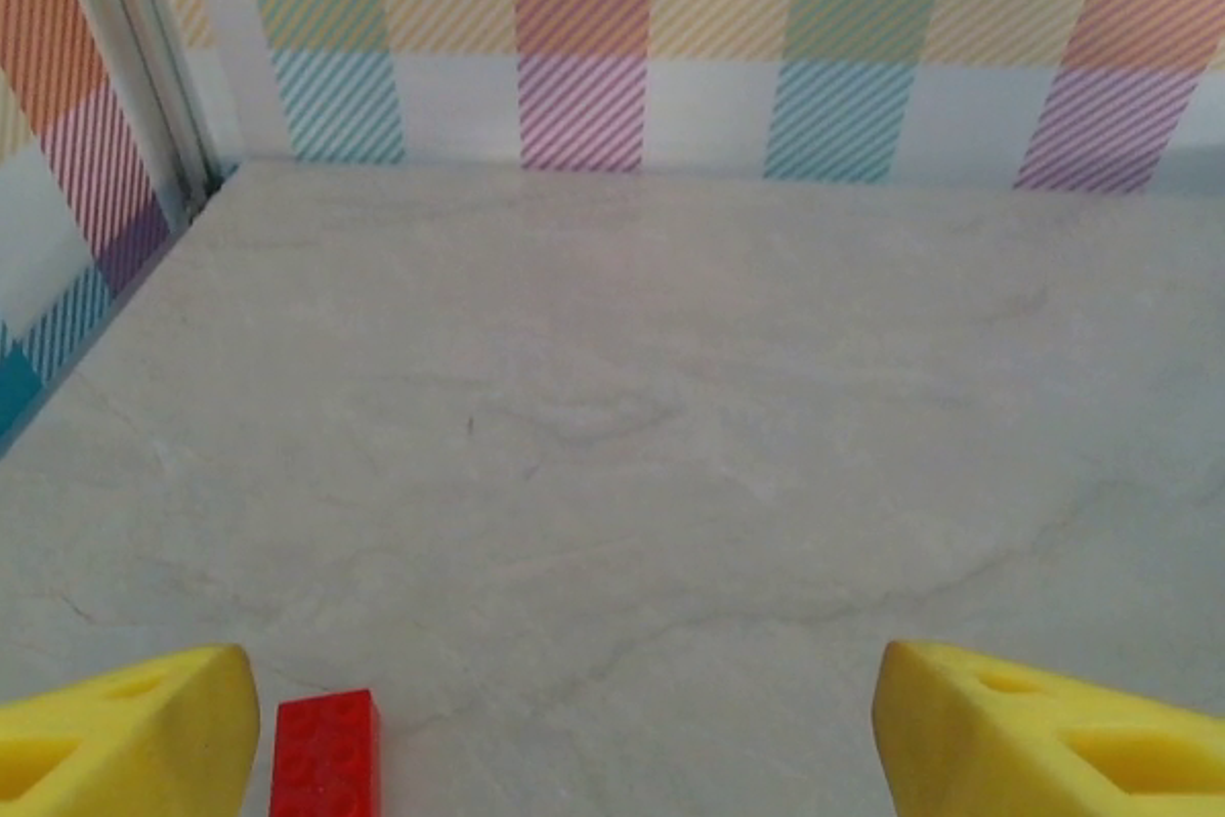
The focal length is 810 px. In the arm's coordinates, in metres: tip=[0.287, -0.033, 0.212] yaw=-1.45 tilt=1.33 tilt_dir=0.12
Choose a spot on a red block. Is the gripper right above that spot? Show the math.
Red block: pixel (326, 815)
Spot straight below the gripper: below the image
Gap right in the image ≈ -0.070 m
Gap up in the image ≈ 0.053 m
Image right, in the arm's axes = (cos(yaw), sin(yaw)) = (cos(-1.45), sin(-1.45)) = (0.121, -0.993)
Image up, in the arm's axes = (-sin(yaw), cos(yaw)) = (0.993, 0.121)
Move = gap right * image right + gap up * image up = -0.070 * (0.121, -0.993) + 0.053 * (0.993, 0.121) = (0.044, 0.076) m
Goal = tip + move = (0.287, -0.033) + (0.044, 0.076) = (0.331, 0.043) m
Distance to move = sqrt(0.044^2 + 0.076^2) = 0.088 m
Lined up (within 0.02 m)? 0.088 >= 0.02, so no
